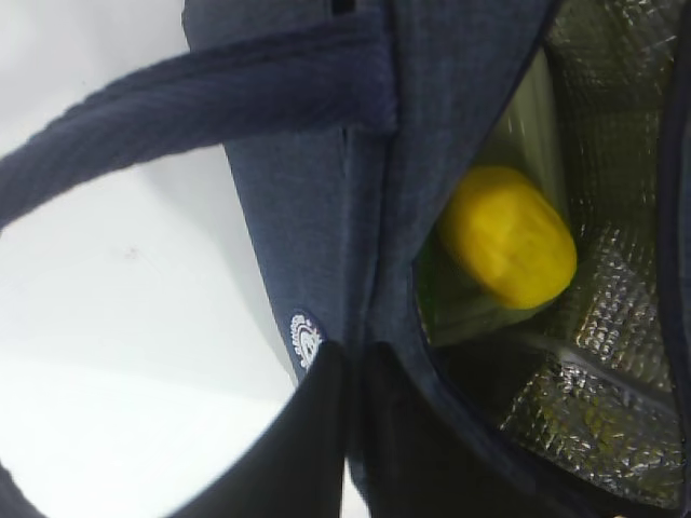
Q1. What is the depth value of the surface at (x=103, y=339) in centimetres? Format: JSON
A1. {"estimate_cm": 26.5}

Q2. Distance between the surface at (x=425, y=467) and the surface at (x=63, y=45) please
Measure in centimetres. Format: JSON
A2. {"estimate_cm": 24.2}

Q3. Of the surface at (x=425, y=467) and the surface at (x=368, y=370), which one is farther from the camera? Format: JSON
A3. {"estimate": "surface at (x=368, y=370)"}

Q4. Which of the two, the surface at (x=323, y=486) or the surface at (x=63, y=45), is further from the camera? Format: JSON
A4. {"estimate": "surface at (x=63, y=45)"}

